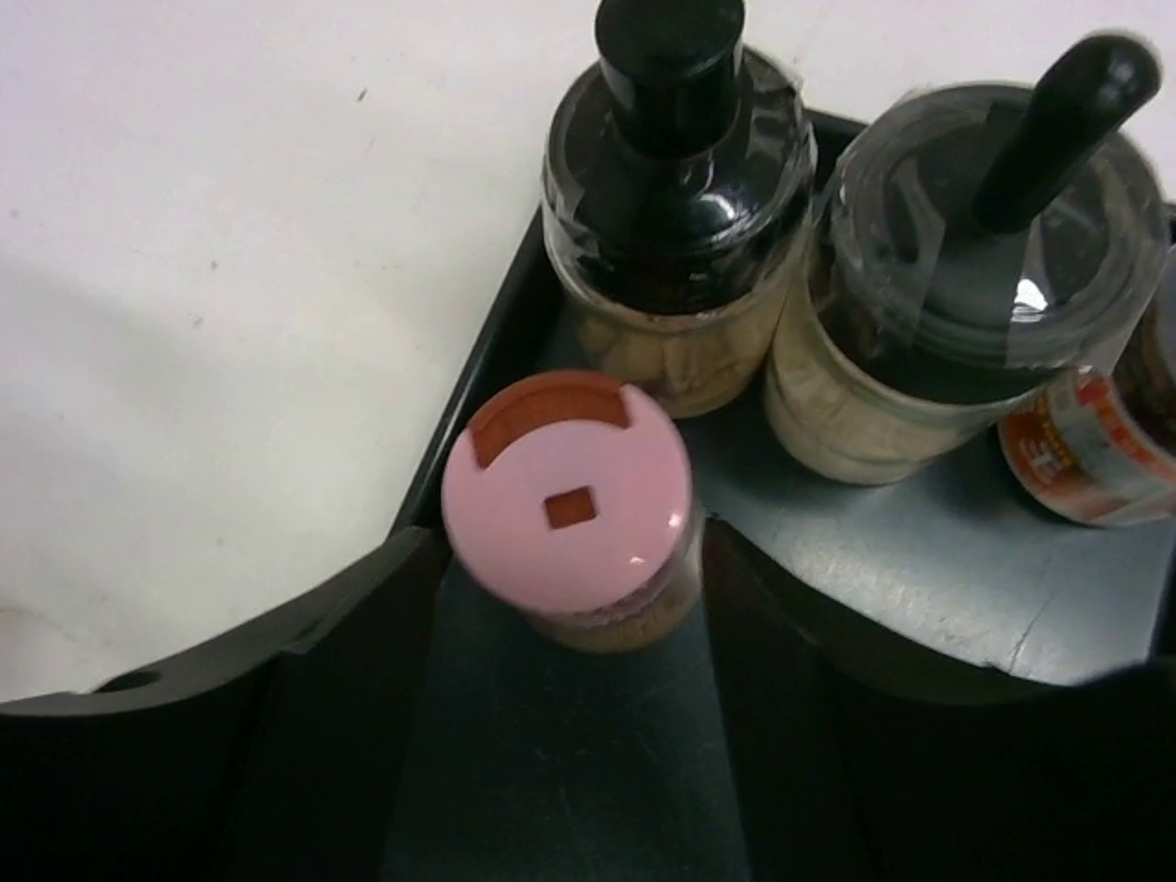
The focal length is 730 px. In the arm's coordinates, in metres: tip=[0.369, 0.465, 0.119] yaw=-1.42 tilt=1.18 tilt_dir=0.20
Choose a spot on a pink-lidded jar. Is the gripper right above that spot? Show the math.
Pink-lidded jar: at (574, 519)
Going straight down, the gripper lands at: (567, 541)
Error right in the image ~ 0.004 m
Error up in the image ~ 0.001 m
Image right, in the arm's axes = (cos(yaw), sin(yaw)) = (cos(-1.42), sin(-1.42)) = (0.150, -0.989)
Image up, in the arm's axes = (-sin(yaw), cos(yaw)) = (0.989, 0.150)
Move = error right * image right + error up * image up = 0.004 * (0.150, -0.989) + 0.001 * (0.989, 0.150) = (0.002, -0.004) m
New position = tip + move = (0.369, 0.465) + (0.002, -0.004) = (0.371, 0.461) m
Length of the move = sqrt(0.002**2 + (-0.004)**2) = 0.004 m
Lined up (within 0.02 m)? 0.004 < 0.02, so yes
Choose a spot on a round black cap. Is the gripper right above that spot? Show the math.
Round black cap: at (671, 54)
Going straight down, the gripper lands at: (567, 541)
Error right in the image ~ 0.026 m
Error up in the image ~ 0.070 m
Image right, in the arm's axes = (cos(yaw), sin(yaw)) = (cos(-1.42), sin(-1.42)) = (0.150, -0.989)
Image up, in the arm's axes = (-sin(yaw), cos(yaw)) = (0.989, 0.150)
Move = error right * image right + error up * image up = 0.026 * (0.150, -0.989) + 0.070 * (0.989, 0.150) = (0.073, -0.015) m
New position = tip + move = (0.369, 0.465) + (0.073, -0.015) = (0.442, 0.450) m
Length of the move = sqrt(0.073**2 + (-0.015)**2) = 0.075 m
Lined up (within 0.02 m)? 0.075 >= 0.02, so no
